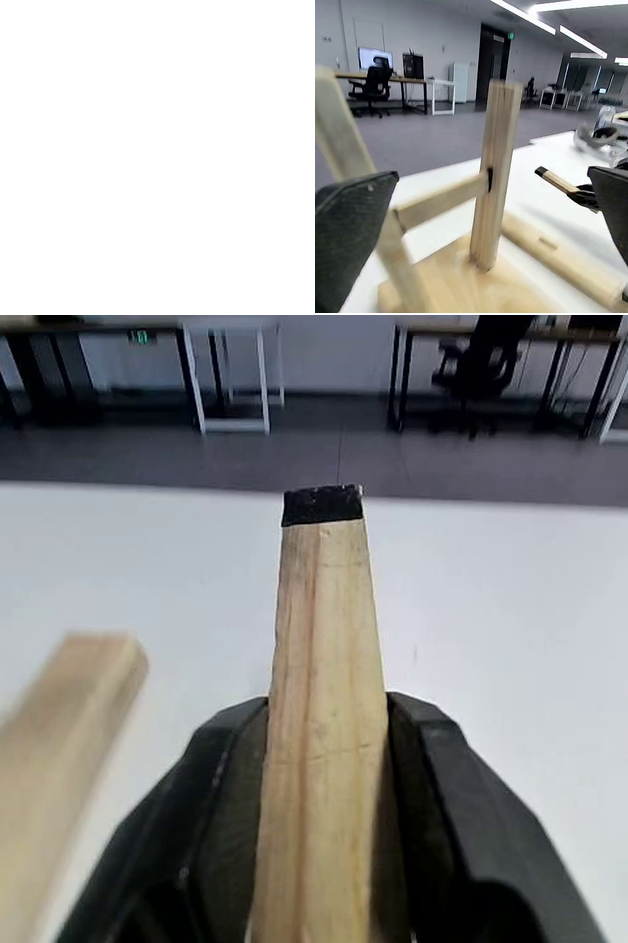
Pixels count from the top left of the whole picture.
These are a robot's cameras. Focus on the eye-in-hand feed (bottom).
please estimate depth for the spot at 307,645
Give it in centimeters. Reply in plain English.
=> Seen from the camera, the spot at 307,645 lies at a depth of 9.9 cm.
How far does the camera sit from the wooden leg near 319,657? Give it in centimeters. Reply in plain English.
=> The wooden leg near 319,657 is at a depth of 9.7 cm.
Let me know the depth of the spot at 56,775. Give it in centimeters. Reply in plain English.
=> From the viewpoint of this photo, the spot at 56,775 is 12.9 cm away.
